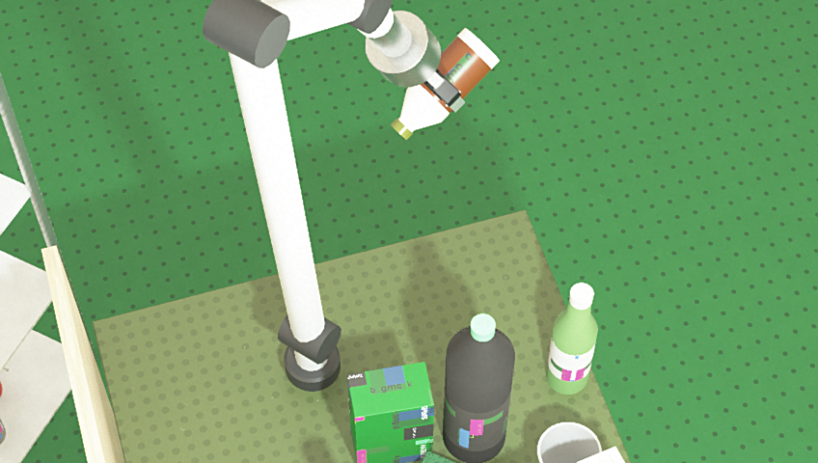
What is the depth value of the box at 391,414?
About 6.8 ft
What's the 3D distance the box at 391,414 to the spot at pixel 391,448?
About 0.3 ft
Determine whether the spot at pixel 576,346 or the spot at pixel 461,118 is closer to the camera.
The spot at pixel 576,346
What is the true 3D distance from the bottle at 477,391 to the spot at pixel 463,59?
About 1.5 ft
